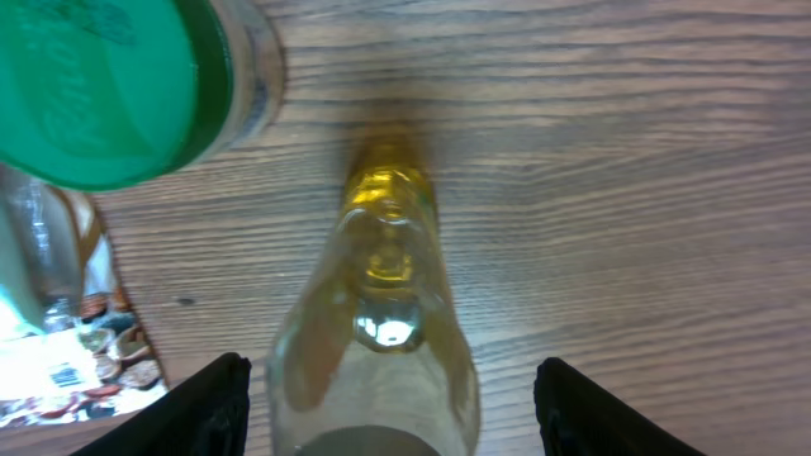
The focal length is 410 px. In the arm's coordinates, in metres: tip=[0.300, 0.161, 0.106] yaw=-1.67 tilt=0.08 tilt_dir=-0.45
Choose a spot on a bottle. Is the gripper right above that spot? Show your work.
Bottle: at (373, 386)
Spot straight below the gripper: (397, 216)
Offset right in the picture ≈ -0.005 m
Offset up in the picture ≈ 0.012 m (measured in the arm's xy plane; from this camera angle, the point appears below the landing spot)
Picture right, in the arm's axes = (cos(yaw), sin(yaw)) = (cos(-1.67), sin(-1.67)) = (-0.099, -0.995)
Picture up, in the arm's axes = (-sin(yaw), cos(yaw)) = (0.995, -0.099)
Move = offset right × picture right + offset up × picture up = -0.005 × (-0.099, -0.995) + 0.012 × (0.995, -0.099) = (0.012, 0.004) m
Goal = tip + move = (0.300, 0.161) + (0.012, 0.004) = (0.312, 0.165) m
Length of the move = √(0.012² + 0.004²) = 0.013 m
Lined up (within 0.02 m)? 0.013 < 0.02, so yes
